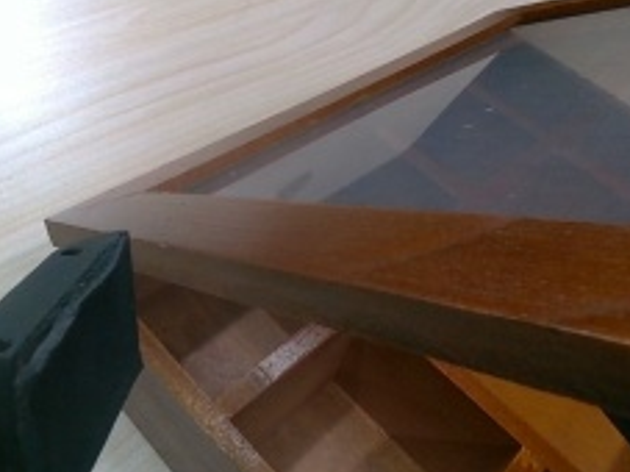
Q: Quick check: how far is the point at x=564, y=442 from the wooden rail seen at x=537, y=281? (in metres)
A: 0.174 m
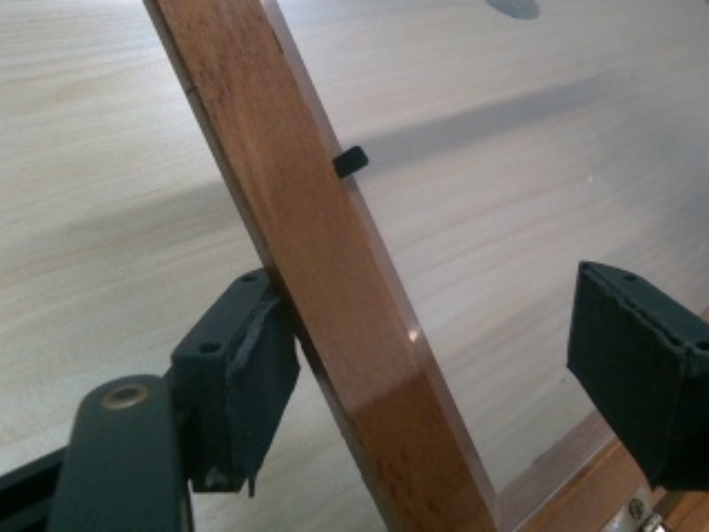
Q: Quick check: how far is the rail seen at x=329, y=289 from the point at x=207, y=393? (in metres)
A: 0.025 m
